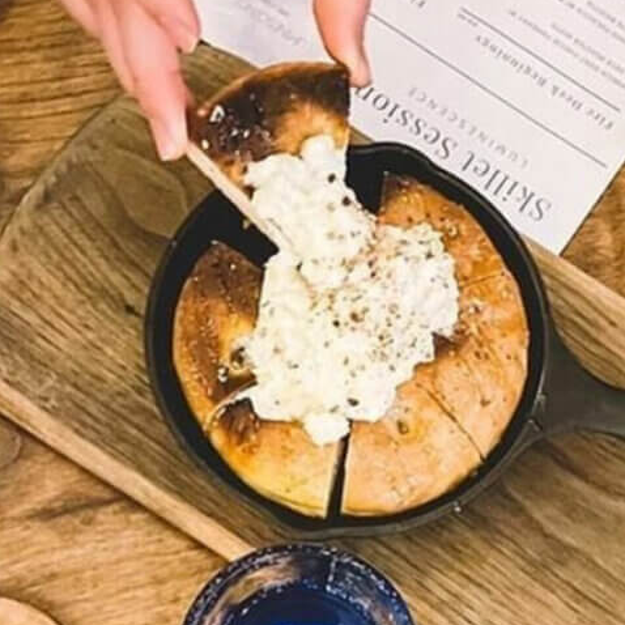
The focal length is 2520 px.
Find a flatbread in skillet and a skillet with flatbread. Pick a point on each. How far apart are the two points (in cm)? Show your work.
Flatbread in skillet: at (481, 319), depth ≈ 100.5 cm
Skillet with flatbread: at (222, 378), depth ≈ 99.7 cm
Difference in the image plane ≈ 10.6 cm
Depth difference = 100.5 - 99.7 = 0.8 cm
Total distance = √(difference in the image plane² + depth difference²) = √(10.6² + 0.8²) = 10.6 cm
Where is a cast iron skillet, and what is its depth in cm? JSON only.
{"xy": [544, 381], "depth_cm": 100.4}
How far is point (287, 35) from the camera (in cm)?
108.4
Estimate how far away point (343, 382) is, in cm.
98.4
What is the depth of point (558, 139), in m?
1.09
